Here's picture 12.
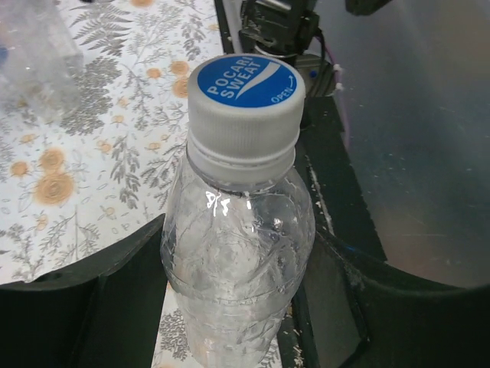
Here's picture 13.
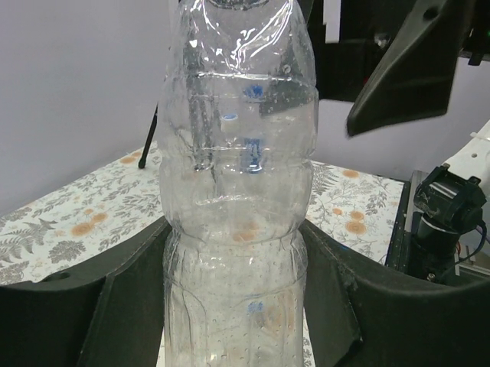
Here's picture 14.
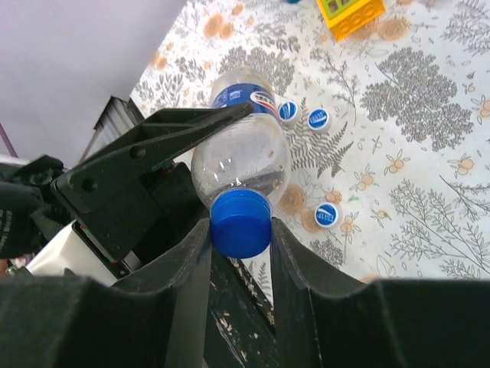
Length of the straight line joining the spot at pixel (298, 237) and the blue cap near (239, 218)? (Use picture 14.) 26 centimetres
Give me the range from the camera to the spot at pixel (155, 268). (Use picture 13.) 11 centimetres
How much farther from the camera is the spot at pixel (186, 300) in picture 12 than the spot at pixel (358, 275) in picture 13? 4 centimetres
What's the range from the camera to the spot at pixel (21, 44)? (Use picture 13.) 59 centimetres
